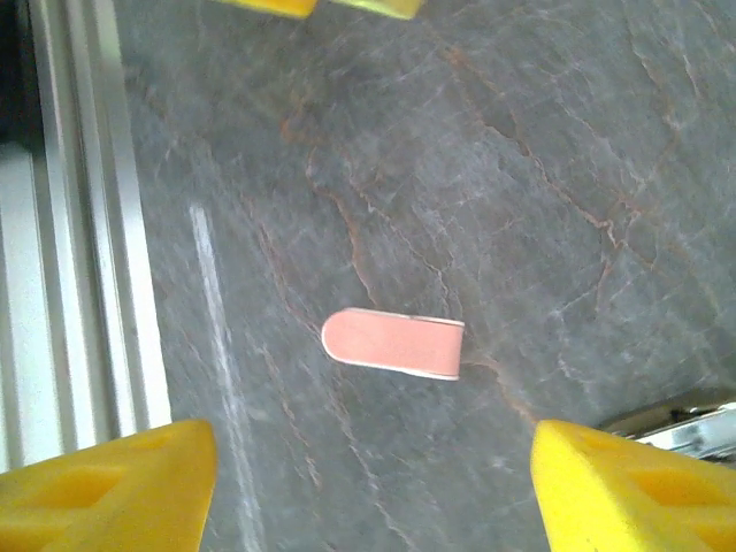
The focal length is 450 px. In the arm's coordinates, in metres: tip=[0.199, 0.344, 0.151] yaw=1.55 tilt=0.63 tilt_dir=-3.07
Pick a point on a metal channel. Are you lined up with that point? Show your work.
Metal channel: at (83, 384)
Spot straight below the gripper: (392, 388)
Gap right in the image ≈ -0.159 m
Gap up in the image ≈ 0.001 m
Image right, in the arm's axes = (cos(yaw), sin(yaw)) = (cos(1.55), sin(1.55)) = (0.021, 1.000)
Image up, in the arm's axes = (-sin(yaw), cos(yaw)) = (-1.000, 0.021)
Move = gap right · image right + gap up · image up = -0.159 · (0.021, 1.000) + 0.001 · (-1.000, 0.021) = (-0.004, -0.159) m
New position = tip + move = (0.199, 0.344) + (-0.004, -0.159) = (0.195, 0.185) m
Distance to move = √((-0.004)² + (-0.159)²) = 0.159 m
Lined up (within 0.02 m)? 0.159 ≥ 0.02, so no
